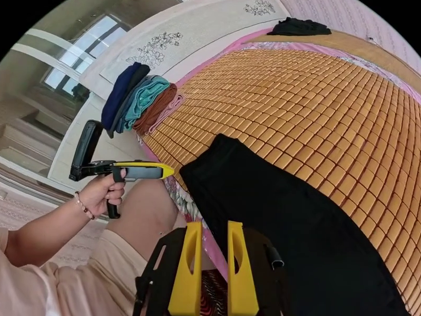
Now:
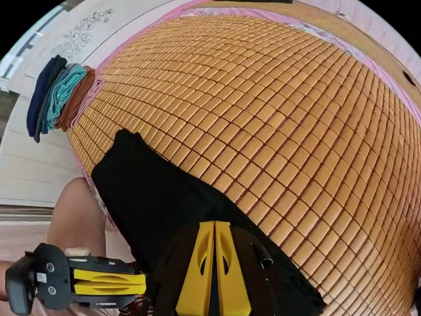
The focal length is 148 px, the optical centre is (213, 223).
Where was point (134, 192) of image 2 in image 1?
[232, 190]
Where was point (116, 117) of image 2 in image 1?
[206, 126]
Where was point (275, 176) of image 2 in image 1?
[367, 186]
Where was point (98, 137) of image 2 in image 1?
[185, 141]
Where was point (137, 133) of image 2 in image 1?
[236, 138]
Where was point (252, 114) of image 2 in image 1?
[340, 135]
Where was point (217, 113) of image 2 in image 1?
[312, 131]
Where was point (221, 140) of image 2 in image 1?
[319, 152]
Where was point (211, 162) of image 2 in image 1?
[313, 169]
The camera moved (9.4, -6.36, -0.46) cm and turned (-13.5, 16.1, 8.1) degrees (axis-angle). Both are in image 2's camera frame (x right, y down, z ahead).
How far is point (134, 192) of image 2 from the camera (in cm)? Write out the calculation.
In image 1: (232, 190)
Lens distortion: too large to triangulate
Depth ≈ 24.5 cm
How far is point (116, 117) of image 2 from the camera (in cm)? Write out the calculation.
In image 1: (206, 126)
Lens distortion: too large to triangulate
Depth ≈ 27.1 cm
